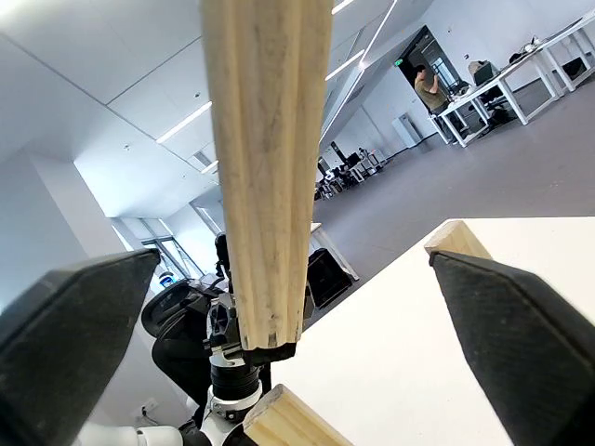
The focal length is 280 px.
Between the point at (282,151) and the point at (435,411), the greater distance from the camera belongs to the point at (435,411).
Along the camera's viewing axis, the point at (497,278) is 6.6 cm out.
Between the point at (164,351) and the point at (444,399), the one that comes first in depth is the point at (444,399).
